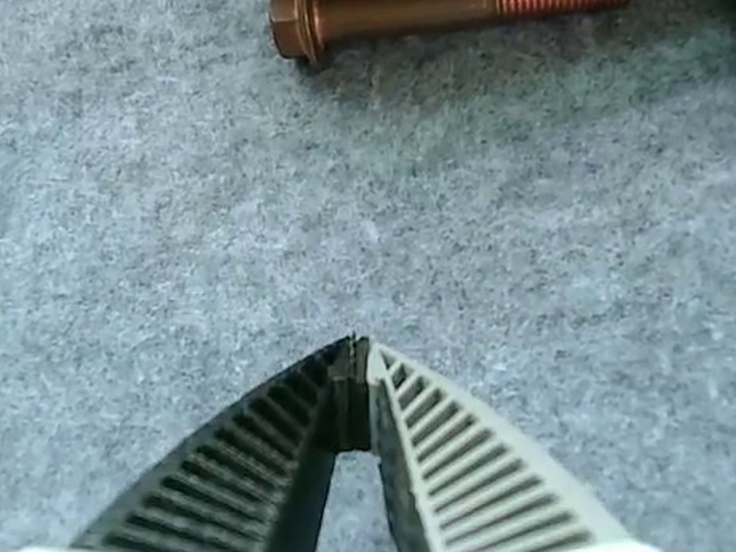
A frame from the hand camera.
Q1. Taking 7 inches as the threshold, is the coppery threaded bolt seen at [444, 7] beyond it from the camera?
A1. no

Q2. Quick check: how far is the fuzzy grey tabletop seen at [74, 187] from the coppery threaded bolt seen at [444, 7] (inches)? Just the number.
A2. 3.4

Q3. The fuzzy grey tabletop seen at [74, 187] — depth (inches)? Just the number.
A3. 6.1

